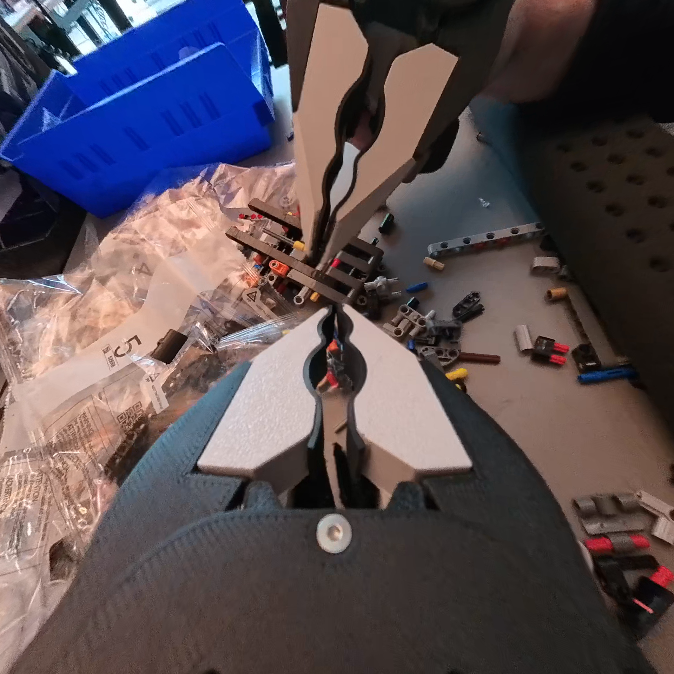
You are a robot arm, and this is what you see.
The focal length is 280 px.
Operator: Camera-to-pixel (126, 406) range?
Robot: Roughly 186 mm
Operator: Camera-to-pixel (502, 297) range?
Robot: Roughly 194 mm
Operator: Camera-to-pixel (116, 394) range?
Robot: Roughly 192 mm
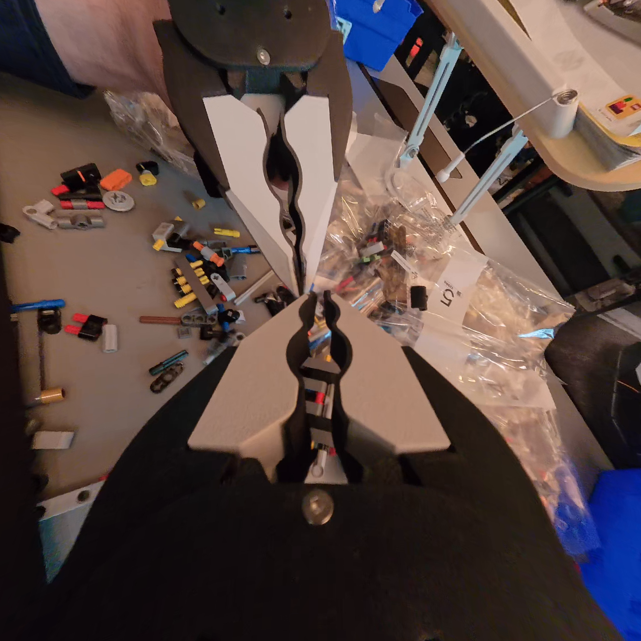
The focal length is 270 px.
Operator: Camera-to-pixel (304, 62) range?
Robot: Roughly 130 mm
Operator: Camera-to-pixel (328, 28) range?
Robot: Roughly 131 mm
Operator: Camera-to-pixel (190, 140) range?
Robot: Roughly 125 mm
